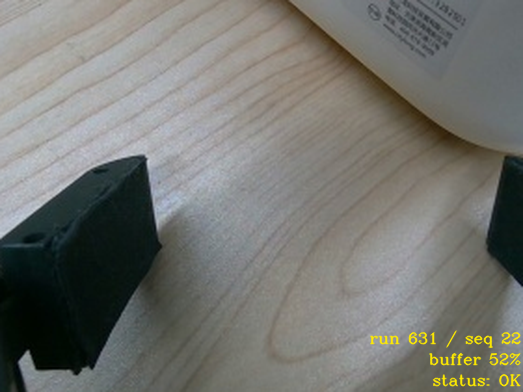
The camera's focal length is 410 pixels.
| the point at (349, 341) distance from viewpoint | 102 mm |
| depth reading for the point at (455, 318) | 102 mm |
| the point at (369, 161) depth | 118 mm |
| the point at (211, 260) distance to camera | 111 mm |
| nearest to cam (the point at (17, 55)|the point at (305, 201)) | The point at (305, 201) |
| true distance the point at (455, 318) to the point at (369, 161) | 50 mm |
